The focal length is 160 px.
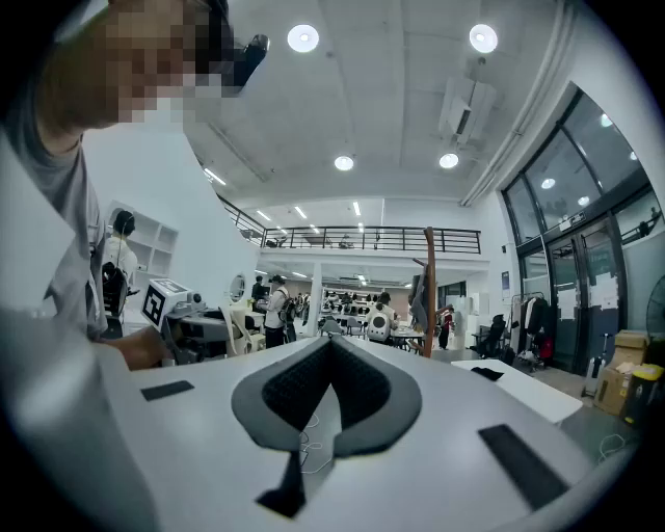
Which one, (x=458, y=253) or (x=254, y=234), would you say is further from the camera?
(x=254, y=234)

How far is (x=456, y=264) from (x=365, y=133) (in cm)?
489.4

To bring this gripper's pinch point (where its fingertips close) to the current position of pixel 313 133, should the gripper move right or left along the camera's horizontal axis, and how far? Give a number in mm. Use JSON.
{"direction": "left", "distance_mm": 673}

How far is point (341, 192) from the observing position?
228.60 inches

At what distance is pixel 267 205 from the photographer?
266.86 inches

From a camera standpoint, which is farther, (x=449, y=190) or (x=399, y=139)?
(x=449, y=190)

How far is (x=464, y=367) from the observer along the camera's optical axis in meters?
1.059

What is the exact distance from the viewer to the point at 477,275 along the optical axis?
427.7 cm

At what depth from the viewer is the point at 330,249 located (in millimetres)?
5110

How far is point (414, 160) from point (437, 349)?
259.10 inches

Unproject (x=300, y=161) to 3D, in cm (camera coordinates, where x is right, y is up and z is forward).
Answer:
(-128.6, 386.0, 533.8)

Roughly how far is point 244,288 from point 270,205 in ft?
15.927

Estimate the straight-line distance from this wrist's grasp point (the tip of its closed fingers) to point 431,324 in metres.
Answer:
0.688

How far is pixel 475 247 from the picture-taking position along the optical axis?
4.134 m

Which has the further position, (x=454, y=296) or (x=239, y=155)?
(x=454, y=296)

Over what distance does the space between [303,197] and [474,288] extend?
24.461 feet

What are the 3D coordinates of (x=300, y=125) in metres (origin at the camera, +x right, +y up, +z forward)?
(-1.051, 4.297, 3.930)

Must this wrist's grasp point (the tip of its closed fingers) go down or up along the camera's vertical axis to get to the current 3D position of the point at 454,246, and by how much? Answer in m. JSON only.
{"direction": "up", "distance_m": 0.556}

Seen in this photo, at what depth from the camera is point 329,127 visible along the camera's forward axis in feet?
12.954

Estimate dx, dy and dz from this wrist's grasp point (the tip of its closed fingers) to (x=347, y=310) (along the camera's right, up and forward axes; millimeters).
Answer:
(447, -1550, 4979)

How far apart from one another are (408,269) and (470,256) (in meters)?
1.997

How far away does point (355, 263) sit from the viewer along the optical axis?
486.8 centimetres

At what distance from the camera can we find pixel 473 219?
4356mm

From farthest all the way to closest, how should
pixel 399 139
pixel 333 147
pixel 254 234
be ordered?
1. pixel 254 234
2. pixel 333 147
3. pixel 399 139

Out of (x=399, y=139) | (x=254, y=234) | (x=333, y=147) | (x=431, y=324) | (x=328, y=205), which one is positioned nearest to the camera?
(x=431, y=324)

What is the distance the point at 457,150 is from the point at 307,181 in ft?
18.215

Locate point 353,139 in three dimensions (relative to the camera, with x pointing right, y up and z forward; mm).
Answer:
(626, 3953, 4283)
